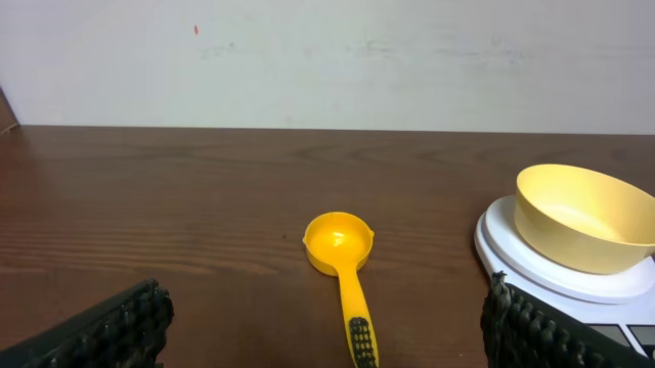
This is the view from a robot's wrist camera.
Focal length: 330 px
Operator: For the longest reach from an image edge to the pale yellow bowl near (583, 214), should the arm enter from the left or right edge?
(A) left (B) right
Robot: (A)
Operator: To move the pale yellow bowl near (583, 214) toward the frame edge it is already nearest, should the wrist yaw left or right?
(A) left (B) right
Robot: (A)
